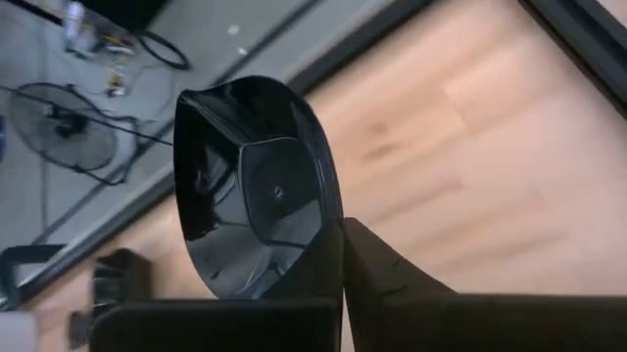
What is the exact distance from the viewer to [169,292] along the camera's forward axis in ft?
1.147

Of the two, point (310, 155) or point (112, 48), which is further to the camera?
point (112, 48)

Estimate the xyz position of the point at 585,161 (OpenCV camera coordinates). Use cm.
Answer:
(16.0, -1.0, 18.3)

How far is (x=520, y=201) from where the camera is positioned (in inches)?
7.71

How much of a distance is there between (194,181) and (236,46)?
1.691 meters

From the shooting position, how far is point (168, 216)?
0.372 meters

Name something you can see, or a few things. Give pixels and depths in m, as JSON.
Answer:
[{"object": "small glossy black square dish", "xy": [257, 186], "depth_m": 0.132}]

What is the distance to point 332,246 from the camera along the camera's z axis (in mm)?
81

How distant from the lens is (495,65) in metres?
0.216

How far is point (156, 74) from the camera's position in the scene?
6.634 feet

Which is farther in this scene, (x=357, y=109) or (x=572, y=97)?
(x=357, y=109)

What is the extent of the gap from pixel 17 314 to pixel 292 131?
0.632m

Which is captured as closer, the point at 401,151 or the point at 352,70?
the point at 401,151

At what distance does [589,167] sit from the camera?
0.181 m

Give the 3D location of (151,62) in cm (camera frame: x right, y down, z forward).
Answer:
(-105.2, -77.0, 207.6)

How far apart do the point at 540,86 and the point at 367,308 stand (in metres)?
0.205

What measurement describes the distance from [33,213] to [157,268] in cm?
312.3

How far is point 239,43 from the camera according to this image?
163.6 centimetres
